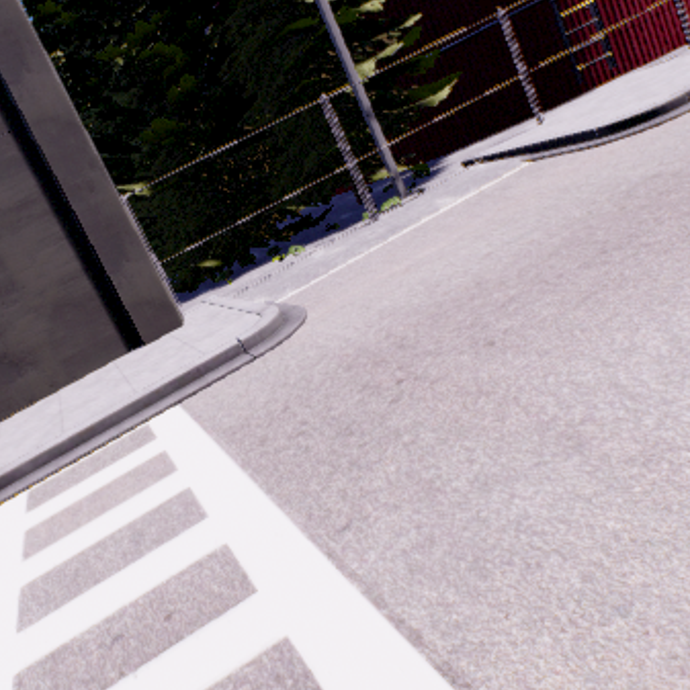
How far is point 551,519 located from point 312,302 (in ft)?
25.8

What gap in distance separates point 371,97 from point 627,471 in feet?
47.4

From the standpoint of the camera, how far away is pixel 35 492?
8252 millimetres

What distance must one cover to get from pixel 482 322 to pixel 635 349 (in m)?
2.01

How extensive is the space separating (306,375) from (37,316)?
22.8ft

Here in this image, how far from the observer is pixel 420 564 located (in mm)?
4221

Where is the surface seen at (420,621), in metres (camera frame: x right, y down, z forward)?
(0.38, 1.52, 3.79)

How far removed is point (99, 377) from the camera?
39.4 feet

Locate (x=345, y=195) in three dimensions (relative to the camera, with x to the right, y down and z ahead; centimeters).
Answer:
(-16, -537, 2380)

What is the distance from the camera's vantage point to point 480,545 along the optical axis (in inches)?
165

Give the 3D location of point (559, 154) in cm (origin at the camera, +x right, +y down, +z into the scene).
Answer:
(419, -388, 1427)

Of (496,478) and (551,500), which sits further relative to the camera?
(496,478)

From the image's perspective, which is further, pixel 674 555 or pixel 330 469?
pixel 330 469

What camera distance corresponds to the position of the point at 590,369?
18.6 ft

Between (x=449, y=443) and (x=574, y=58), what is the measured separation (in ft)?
58.9

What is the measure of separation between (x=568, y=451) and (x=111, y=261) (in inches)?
400

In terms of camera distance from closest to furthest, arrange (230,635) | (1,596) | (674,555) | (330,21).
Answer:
(674,555), (230,635), (1,596), (330,21)

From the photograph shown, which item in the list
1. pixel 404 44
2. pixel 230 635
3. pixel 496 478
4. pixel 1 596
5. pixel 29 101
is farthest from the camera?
pixel 404 44

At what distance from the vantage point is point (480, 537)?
426 cm

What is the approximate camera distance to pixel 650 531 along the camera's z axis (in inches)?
151

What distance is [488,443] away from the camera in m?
5.22

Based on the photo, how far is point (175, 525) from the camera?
589 cm

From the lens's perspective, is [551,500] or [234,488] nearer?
[551,500]
